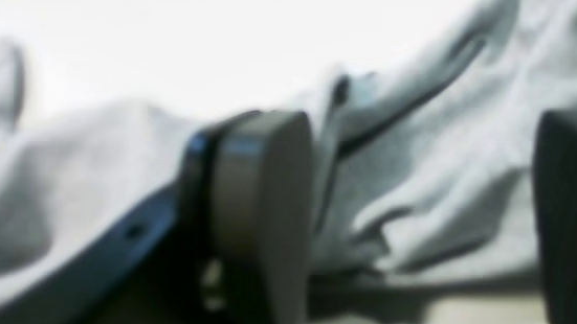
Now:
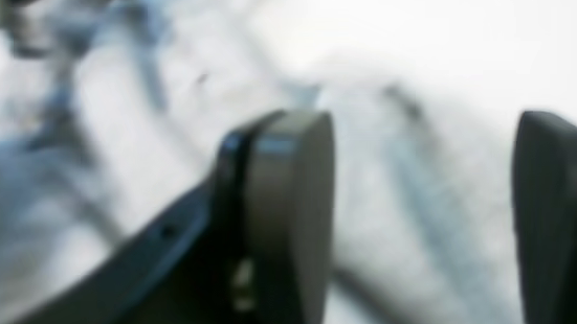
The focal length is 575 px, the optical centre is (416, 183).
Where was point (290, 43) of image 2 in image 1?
[83, 40]
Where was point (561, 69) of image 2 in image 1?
[338, 68]
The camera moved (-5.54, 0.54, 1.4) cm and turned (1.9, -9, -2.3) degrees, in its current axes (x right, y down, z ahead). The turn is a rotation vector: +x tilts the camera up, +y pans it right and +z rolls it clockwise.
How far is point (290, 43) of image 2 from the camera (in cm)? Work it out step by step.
In image 1: (83, 40)
Lens distortion: small
With the camera's turn undone = (83, 40) rotated by (-1.9, 9, 2.3) degrees = (201, 59)
Shift in x = 201 - 290 = -89 px
Pixels from centre = 201 - 416 = -215 px
Depth = (focal length * move right - pixels from centre * move ahead) / shift = (575 * (-5.54) - (-215) * 1.4) / (-89) = (-3185.5 - (-301)) / (-89) = -2884.5 / (-89) = 32.4 cm
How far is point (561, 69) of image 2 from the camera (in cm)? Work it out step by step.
In image 1: (338, 68)
Lens distortion: small
With the camera's turn undone = (338, 68) rotated by (-1.9, 9, 2.3) degrees = (433, 87)
Shift in x = 433 - 561 = -128 px
Pixels from centre = 433 - 416 = 17 px
Depth = (focal length * move right - pixels from centre * move ahead) / shift = (575 * (-5.54) - 17 * 1.4) / (-128) = (-3185.5 - 23.8) / (-128) = -3209.3 / (-128) = 25.1 cm
